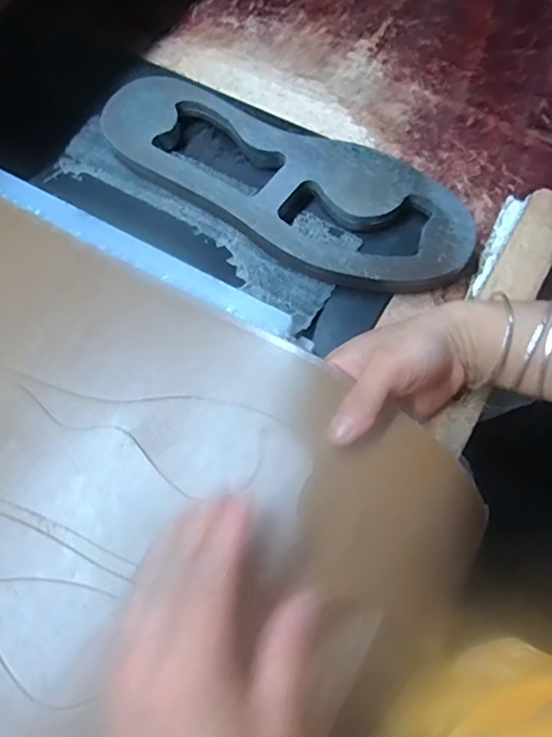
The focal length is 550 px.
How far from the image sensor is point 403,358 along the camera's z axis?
30.7 centimetres

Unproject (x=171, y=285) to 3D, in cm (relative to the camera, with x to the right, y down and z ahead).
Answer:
(-6.8, -5.4, 36.0)

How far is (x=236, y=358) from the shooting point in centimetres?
33.4

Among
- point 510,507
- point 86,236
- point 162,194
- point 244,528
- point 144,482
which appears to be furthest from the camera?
point 510,507

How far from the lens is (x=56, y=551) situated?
307 millimetres

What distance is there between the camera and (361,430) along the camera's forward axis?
11.88 inches

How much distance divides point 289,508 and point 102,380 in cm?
13.8

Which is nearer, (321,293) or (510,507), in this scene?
(321,293)

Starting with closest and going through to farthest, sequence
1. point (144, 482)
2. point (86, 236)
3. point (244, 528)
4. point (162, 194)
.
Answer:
point (244, 528) → point (144, 482) → point (86, 236) → point (162, 194)

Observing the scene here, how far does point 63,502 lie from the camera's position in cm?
31.5

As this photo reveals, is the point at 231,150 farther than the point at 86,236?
Yes

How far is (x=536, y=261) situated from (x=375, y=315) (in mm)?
122

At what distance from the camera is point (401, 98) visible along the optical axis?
0.478 meters

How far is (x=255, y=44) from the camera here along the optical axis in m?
0.509

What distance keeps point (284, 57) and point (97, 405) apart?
0.367 meters

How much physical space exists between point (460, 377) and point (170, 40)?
412 millimetres

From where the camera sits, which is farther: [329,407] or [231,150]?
[231,150]

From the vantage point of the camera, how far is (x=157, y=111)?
0.436 m

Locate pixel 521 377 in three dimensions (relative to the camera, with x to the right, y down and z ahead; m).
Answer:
(0.142, 0.005, 0.320)

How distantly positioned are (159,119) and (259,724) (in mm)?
409

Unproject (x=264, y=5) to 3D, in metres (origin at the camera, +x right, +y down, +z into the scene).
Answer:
(-0.011, -0.344, 0.525)

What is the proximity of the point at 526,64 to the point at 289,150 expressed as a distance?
0.810ft

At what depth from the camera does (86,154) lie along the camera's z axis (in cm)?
45.6
